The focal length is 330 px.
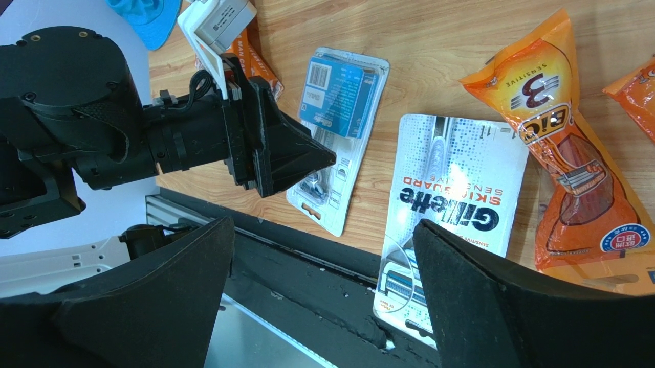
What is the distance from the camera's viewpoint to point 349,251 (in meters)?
0.393

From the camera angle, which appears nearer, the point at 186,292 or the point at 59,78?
the point at 186,292

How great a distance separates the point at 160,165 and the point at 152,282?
198 millimetres

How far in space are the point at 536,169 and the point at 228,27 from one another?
0.245 meters

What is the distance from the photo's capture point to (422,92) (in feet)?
0.976

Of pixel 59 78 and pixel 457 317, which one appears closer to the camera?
pixel 457 317

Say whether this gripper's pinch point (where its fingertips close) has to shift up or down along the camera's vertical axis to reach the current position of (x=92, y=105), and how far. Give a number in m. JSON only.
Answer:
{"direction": "up", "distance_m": 0.059}

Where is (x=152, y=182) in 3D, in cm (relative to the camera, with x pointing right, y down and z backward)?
(-43.0, -0.1, -82.5)

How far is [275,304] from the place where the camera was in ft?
1.567

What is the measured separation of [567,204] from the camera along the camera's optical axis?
7.87 inches

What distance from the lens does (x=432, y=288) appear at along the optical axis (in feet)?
0.396

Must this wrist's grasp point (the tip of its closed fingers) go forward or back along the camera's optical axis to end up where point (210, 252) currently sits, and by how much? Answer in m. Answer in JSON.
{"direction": "back", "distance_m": 0.030}

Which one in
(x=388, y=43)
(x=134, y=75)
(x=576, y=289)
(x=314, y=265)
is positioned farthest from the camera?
(x=134, y=75)

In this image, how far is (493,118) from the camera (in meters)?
0.259

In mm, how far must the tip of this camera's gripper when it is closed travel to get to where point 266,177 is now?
136

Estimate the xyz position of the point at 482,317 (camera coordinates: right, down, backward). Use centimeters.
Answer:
(4.0, 3.4, -8.2)

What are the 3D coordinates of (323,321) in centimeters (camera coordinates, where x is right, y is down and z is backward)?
(0.1, 17.3, -41.0)

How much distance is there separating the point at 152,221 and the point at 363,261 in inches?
24.71

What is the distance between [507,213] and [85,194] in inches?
33.04

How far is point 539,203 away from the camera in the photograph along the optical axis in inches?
9.52

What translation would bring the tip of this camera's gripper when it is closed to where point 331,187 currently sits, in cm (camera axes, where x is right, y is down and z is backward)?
(1.0, -1.2, -23.3)

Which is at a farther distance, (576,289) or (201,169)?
(201,169)

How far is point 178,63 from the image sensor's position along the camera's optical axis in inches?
24.89

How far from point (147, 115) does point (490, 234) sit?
267mm

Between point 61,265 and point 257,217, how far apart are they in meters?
0.258

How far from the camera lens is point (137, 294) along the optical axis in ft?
0.243

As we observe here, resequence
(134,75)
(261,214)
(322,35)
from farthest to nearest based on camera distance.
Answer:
(134,75)
(261,214)
(322,35)
